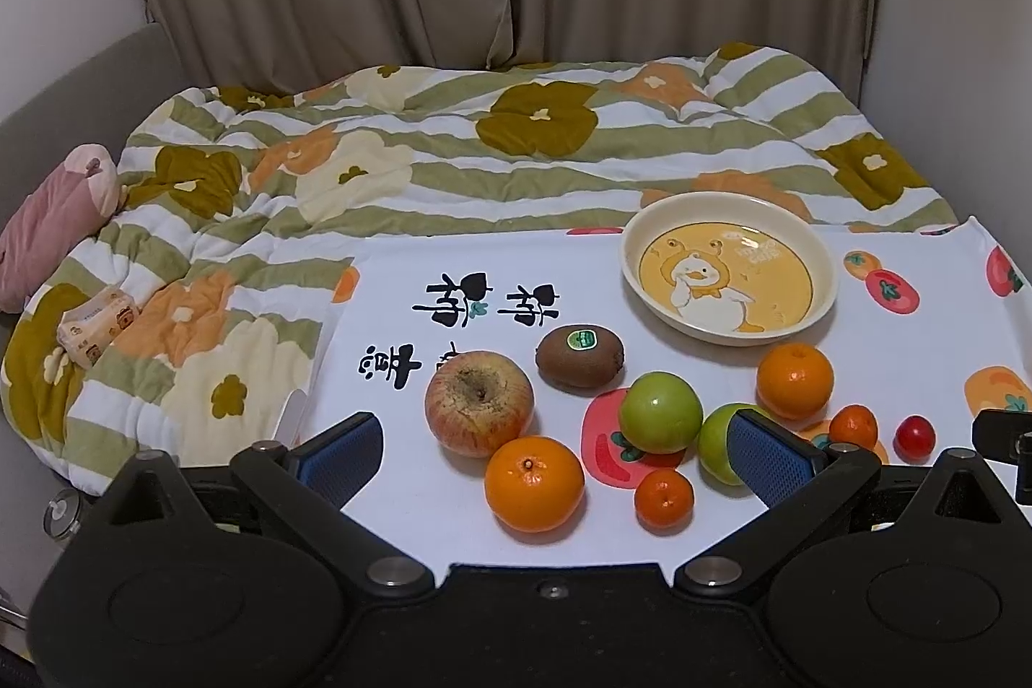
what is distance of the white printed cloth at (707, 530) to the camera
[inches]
About 12.4 in.
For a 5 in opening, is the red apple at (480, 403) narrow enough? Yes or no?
Yes.
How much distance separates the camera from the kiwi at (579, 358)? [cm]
About 38.8 cm.
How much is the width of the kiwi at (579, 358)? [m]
About 0.067 m.
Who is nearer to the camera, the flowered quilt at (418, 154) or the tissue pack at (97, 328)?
The tissue pack.
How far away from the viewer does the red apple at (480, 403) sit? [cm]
About 33.5 cm.
